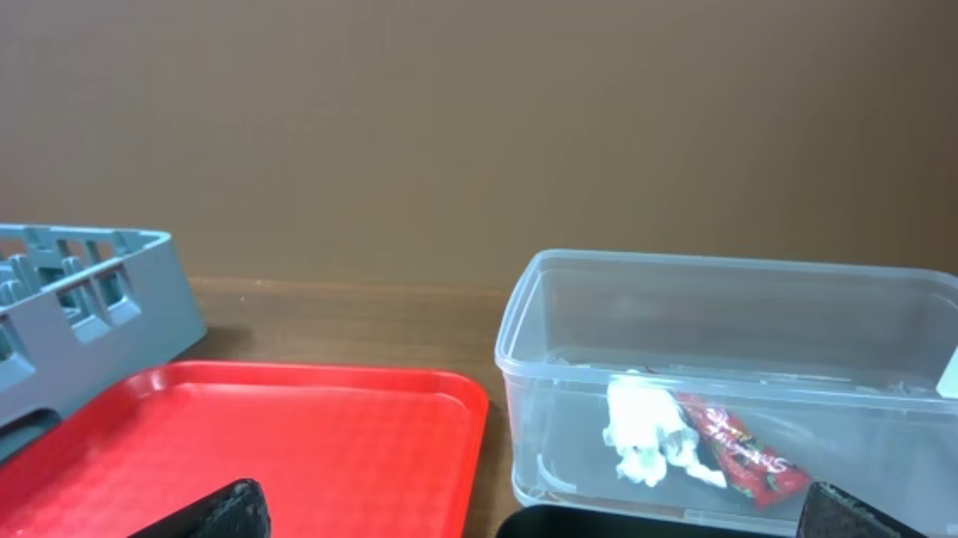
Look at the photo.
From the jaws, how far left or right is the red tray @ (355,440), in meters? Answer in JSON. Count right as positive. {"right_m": -0.129}
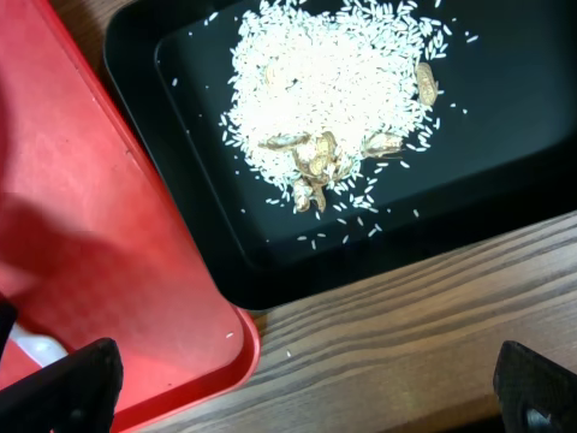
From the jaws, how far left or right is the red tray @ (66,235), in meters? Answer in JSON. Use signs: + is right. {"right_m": -0.177}
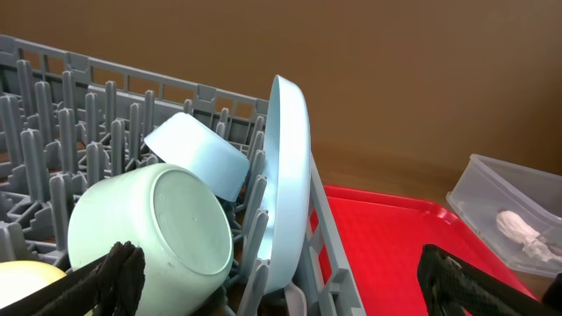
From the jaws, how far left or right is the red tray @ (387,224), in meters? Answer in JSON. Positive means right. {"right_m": 0.163}
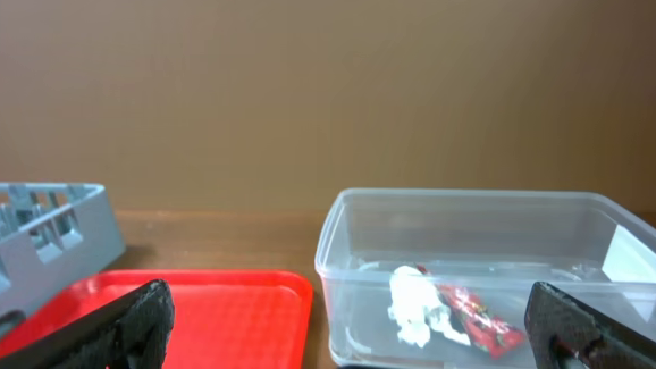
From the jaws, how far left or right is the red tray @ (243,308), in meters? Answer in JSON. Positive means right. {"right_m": -0.121}
